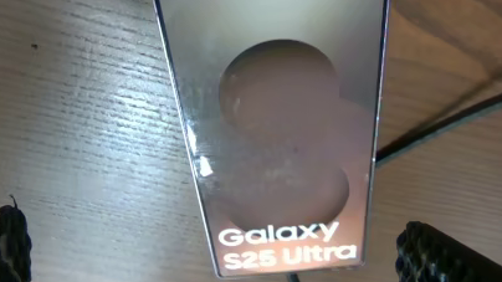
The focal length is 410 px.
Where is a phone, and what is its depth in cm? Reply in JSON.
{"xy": [273, 20], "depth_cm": 13.3}
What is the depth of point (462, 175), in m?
0.193
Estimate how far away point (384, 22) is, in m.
0.135
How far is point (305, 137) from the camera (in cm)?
16.0
